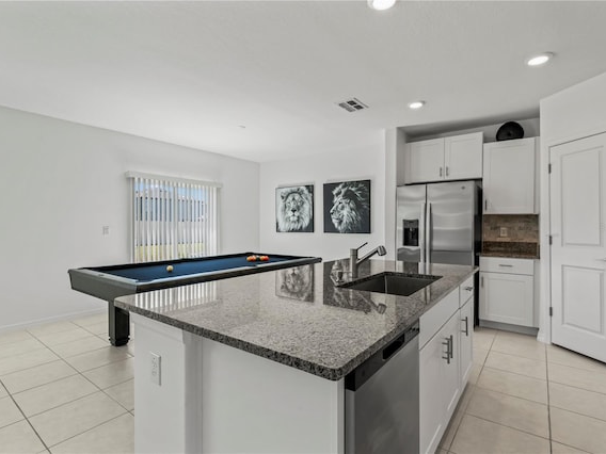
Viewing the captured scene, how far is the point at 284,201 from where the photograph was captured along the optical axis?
20.9ft

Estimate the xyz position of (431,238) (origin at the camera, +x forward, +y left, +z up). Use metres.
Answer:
(3.98, -1.59, -0.14)

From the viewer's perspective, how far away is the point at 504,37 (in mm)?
2253

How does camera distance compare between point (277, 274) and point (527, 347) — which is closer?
point (277, 274)

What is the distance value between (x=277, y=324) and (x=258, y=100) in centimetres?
284

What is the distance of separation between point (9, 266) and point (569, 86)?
614 centimetres

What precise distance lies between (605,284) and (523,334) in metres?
1.14

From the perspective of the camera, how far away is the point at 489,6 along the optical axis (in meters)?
1.94

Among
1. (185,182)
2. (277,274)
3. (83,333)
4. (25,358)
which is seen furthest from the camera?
(185,182)

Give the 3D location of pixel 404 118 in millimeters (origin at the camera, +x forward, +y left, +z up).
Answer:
(3964, -1258, 1343)

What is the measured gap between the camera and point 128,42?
2232mm

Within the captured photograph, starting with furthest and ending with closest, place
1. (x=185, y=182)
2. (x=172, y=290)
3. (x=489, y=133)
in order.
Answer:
1. (x=185, y=182)
2. (x=489, y=133)
3. (x=172, y=290)

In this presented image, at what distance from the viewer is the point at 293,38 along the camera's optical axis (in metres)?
2.24

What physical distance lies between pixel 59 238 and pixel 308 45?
3.75 m

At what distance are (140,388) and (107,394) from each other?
1.23 m

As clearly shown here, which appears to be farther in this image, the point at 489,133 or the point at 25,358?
the point at 489,133

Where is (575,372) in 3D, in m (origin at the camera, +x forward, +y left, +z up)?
(2.70, -2.27, -1.22)

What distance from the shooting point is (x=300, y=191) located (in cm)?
614

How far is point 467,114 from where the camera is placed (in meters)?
3.81

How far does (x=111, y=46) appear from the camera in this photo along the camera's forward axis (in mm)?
2281

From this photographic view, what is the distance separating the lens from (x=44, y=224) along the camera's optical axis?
12.3 ft

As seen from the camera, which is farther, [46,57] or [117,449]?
[46,57]

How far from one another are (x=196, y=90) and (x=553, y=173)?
3.65 meters
